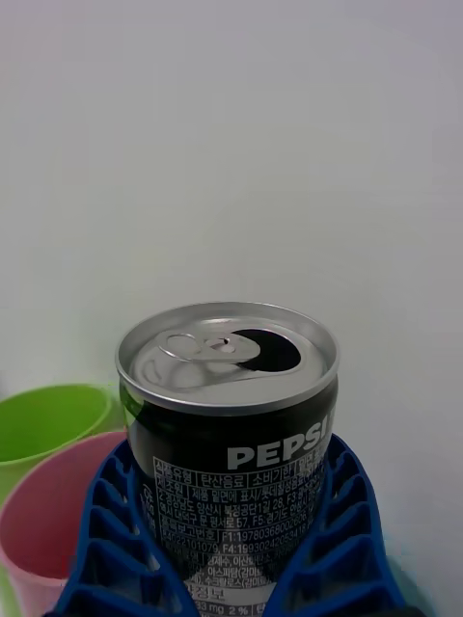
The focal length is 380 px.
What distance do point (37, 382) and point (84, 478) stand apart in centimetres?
28.4

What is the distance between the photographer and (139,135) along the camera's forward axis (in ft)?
1.202

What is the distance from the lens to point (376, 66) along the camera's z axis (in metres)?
0.272

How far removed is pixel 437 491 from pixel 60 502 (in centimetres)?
34.8

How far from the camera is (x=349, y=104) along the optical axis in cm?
28.4

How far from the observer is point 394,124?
0.902ft

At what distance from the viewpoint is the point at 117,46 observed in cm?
36.2

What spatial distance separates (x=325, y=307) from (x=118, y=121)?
0.273m

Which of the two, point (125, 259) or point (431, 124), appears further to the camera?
point (125, 259)

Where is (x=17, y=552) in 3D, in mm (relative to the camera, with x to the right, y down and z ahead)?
(-162, 186, 289)

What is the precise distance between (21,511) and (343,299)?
32.0cm

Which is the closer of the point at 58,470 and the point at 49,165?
the point at 58,470

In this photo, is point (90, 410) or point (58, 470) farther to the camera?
point (90, 410)

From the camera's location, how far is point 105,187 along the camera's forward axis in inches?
15.82

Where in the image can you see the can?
(232, 443)

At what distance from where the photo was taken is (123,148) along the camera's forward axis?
378mm

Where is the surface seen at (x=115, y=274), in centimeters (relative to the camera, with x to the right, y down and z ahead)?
(-12.7, -4.2, 42.8)

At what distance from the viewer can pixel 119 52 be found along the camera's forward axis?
36.2 cm
